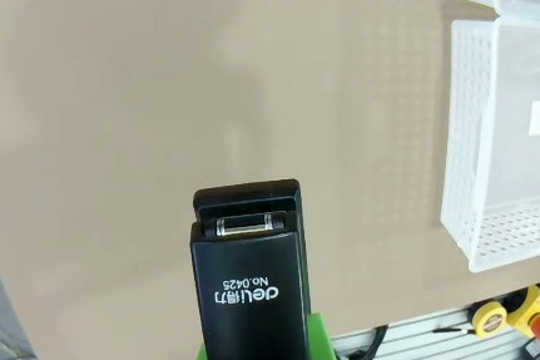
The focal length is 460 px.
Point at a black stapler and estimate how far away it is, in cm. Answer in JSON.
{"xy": [253, 344], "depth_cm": 11.1}
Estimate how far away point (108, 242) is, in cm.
38.4
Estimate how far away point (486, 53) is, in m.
0.280
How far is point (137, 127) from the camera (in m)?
0.341
